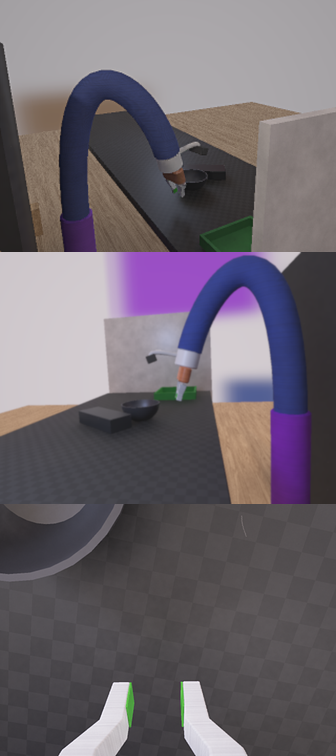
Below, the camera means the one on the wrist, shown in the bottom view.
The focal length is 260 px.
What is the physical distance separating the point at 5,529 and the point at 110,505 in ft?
0.19

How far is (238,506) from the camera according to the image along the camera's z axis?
139 millimetres

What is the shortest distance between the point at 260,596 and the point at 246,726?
0.306ft

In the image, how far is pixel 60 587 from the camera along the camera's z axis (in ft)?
0.50

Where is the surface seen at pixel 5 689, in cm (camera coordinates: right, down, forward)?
(-11.0, 4.0, 17.4)

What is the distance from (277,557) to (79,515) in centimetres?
11.1

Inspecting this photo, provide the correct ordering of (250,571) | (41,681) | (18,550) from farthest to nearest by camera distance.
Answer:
(41,681) > (250,571) > (18,550)

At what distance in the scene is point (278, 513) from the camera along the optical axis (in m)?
0.14

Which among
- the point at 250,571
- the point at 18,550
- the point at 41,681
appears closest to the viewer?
the point at 18,550

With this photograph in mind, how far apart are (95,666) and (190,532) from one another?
102mm

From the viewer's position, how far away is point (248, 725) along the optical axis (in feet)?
0.60

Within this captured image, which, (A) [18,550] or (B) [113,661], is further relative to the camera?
(B) [113,661]

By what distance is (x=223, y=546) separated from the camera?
0.477 ft

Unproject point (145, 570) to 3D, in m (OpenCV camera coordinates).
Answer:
(-0.013, -0.034, 0.150)

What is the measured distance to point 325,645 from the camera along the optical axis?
0.16 meters

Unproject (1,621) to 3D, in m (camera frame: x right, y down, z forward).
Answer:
(-0.102, -0.005, 0.159)

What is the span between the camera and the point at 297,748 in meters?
0.19

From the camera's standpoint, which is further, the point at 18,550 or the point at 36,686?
the point at 36,686

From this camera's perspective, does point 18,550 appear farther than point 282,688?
No

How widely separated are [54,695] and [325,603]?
183 mm

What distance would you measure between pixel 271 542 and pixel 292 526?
1.3 cm

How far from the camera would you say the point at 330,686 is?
0.569 feet

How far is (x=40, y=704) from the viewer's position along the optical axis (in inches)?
6.98
